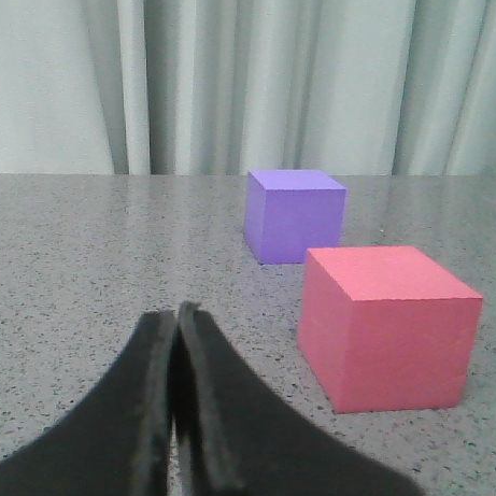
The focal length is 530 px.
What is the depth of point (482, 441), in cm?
23.0
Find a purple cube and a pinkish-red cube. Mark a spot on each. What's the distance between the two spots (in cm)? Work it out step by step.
Purple cube: at (294, 207), depth ≈ 38.9 cm
Pinkish-red cube: at (386, 328), depth ≈ 23.3 cm
Offset in the image plane ≈ 5.9 cm
Depth offset = 38.9 - 23.3 = 15.6 cm
Distance = √(offset in the image plane² + depth offset²) = √(5.9² + 15.6²) = 16.7 cm
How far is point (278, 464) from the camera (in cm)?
6.2
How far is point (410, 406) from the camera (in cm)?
24.8
